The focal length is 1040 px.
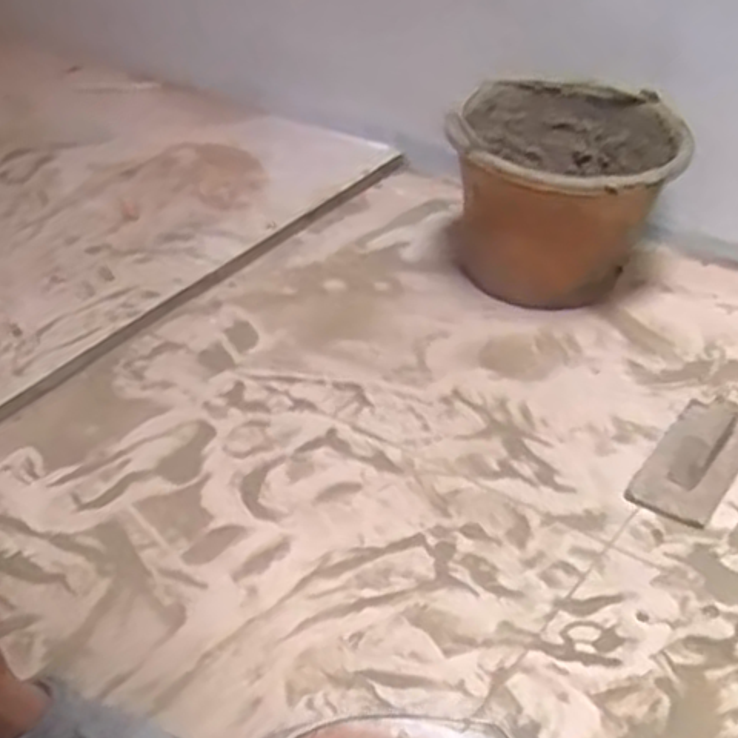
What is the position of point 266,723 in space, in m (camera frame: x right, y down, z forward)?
(-0.083, 0.286, 0.808)

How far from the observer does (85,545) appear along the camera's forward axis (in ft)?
3.125

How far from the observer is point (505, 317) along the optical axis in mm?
1278

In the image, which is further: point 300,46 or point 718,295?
point 300,46

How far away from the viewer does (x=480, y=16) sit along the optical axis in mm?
1517

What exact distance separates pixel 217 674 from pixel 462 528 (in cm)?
28.0

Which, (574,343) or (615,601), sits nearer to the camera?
(615,601)

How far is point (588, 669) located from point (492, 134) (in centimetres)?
74.2

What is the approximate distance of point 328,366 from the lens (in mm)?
1199

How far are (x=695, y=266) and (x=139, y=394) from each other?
2.372 ft

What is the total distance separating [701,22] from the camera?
131.8 centimetres

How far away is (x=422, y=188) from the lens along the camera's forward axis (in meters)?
1.521

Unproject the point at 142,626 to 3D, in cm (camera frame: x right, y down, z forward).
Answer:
(-19.9, 22.6, 87.9)

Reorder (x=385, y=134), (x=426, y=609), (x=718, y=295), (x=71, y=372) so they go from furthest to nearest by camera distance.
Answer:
(x=385, y=134)
(x=718, y=295)
(x=71, y=372)
(x=426, y=609)

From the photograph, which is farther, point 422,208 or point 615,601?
point 422,208

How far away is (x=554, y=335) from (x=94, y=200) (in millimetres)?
645

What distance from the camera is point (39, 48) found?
1.793 metres

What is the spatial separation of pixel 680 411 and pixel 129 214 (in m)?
0.743

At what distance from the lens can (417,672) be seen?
0.857 m

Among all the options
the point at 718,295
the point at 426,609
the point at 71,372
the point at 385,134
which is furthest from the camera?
the point at 385,134

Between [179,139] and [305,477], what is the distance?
0.810 meters

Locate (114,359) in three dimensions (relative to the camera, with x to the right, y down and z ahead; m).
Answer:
(-0.290, -0.009, 1.169)

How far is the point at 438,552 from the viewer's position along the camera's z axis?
967 millimetres
